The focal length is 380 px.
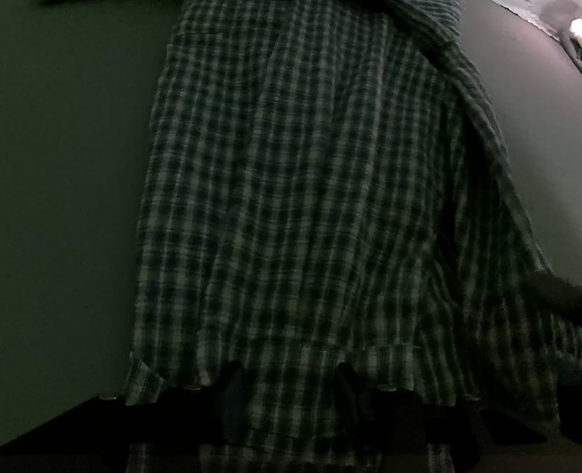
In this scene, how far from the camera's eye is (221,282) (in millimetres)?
174

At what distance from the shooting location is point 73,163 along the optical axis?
22.6 cm

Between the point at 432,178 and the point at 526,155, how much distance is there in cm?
19.7

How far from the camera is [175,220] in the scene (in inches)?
7.36

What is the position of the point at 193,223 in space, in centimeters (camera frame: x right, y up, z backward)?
(-4.9, 0.7, -18.9)

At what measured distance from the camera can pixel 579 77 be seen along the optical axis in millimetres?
538

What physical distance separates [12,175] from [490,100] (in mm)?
460

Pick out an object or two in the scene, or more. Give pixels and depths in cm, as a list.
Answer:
- dark green-and-cream checked cotton shirt (301, 176): 20.4 cm
- grey table (8, 166): 21.7 cm

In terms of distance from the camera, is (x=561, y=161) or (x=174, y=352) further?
(x=561, y=161)

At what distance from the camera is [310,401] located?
0.156 metres

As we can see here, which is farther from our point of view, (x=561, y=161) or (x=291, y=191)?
(x=561, y=161)

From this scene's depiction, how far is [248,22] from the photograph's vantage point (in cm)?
27.6

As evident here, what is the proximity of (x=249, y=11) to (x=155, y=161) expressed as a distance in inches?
6.86

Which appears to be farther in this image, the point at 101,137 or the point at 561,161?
the point at 561,161

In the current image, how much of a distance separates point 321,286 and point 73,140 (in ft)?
0.656

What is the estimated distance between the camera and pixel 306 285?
7.00 inches

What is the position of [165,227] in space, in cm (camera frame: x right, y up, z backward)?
(-6.2, 0.5, -18.4)

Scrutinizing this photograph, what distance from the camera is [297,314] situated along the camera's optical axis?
17.2 centimetres
